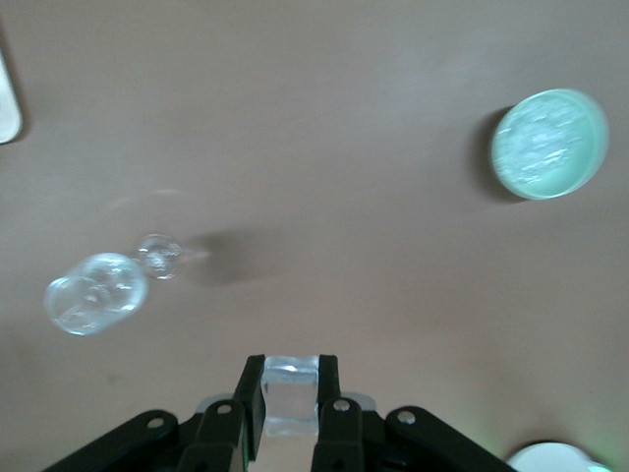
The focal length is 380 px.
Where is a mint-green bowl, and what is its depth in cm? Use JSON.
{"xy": [551, 140], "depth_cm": 50.4}
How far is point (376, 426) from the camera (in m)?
0.113
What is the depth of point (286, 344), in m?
0.602
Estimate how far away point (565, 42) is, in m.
0.503
